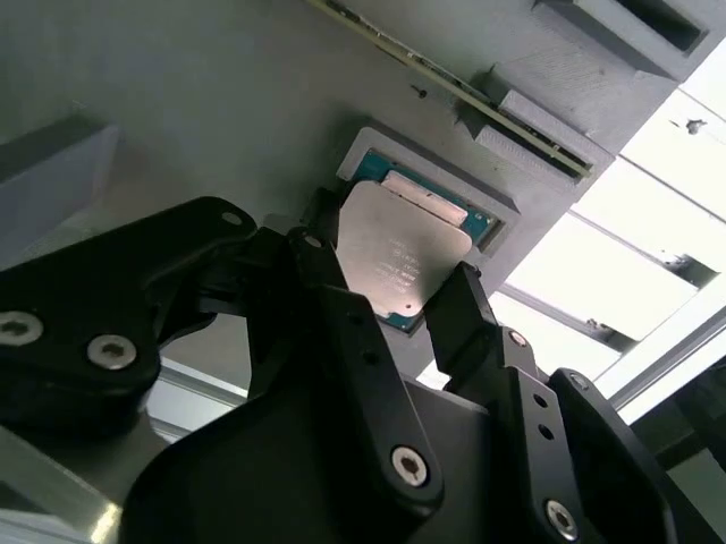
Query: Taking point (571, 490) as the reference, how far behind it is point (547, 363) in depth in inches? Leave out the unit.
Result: 4.8
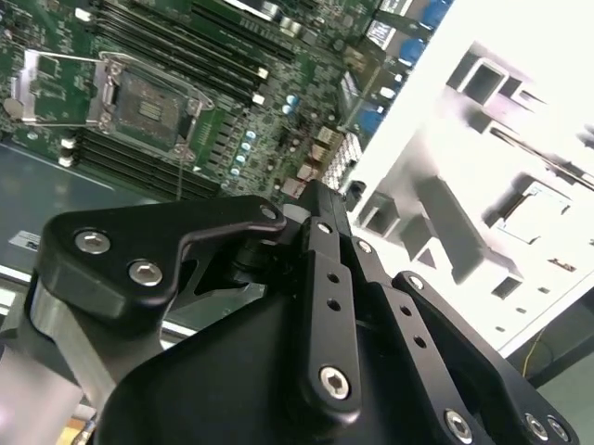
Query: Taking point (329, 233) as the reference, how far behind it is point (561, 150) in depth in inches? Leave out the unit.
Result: 9.0
